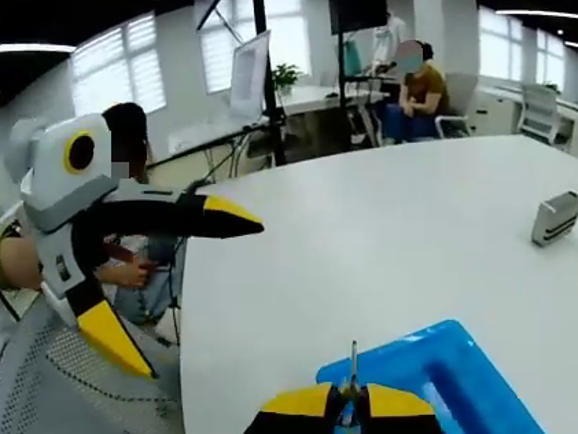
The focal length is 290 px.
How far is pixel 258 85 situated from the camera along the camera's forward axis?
67.7cm

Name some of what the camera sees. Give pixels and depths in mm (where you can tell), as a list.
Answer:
- container [493,403]: 136 mm
- tweezers [354,367]

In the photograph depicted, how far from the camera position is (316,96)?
2.15 meters

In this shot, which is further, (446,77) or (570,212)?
(446,77)

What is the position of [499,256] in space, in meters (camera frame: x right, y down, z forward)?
(0.278, 0.049, 0.311)

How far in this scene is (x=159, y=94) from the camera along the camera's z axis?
3.54 meters

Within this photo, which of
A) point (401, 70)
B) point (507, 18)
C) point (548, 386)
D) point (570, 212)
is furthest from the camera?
point (507, 18)

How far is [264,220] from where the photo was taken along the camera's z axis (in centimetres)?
49.6

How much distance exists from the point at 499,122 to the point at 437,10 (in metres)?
1.56

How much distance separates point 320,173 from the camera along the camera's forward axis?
0.64 m

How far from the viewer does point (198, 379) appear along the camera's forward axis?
0.802 feet

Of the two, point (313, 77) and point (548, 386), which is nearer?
point (548, 386)

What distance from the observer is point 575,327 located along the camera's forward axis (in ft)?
0.59

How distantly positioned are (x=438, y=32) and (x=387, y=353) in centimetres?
367.5

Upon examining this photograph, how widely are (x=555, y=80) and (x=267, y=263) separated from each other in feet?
22.80

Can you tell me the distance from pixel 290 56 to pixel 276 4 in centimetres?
82.8

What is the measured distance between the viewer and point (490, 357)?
0.647ft

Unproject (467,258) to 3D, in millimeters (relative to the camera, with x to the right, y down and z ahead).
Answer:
(229, 52, 321)
